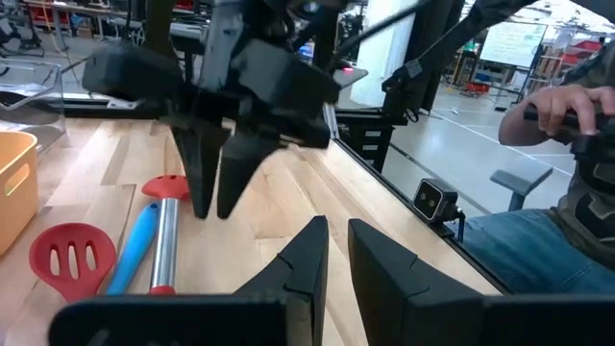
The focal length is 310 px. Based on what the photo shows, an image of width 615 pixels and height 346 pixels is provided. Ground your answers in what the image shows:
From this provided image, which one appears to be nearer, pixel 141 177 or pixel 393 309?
pixel 393 309

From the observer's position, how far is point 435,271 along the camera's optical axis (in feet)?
0.222

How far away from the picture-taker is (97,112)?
598 mm

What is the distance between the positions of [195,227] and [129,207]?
87 mm

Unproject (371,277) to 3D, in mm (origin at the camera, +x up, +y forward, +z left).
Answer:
(-26, 79, -16)

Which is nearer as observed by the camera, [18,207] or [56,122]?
[18,207]

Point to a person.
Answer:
(554, 108)

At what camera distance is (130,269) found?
263 mm

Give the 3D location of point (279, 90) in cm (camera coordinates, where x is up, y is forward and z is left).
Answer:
(5.3, 19.3, 1.9)

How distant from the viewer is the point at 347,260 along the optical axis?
332 millimetres

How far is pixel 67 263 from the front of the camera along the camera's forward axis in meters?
0.248

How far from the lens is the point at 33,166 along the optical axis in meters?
0.290

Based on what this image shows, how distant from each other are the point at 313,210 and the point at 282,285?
352mm

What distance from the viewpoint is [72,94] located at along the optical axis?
0.620 m

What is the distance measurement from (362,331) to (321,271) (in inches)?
8.43

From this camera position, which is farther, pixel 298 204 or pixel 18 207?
pixel 298 204

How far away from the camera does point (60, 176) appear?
1.292ft
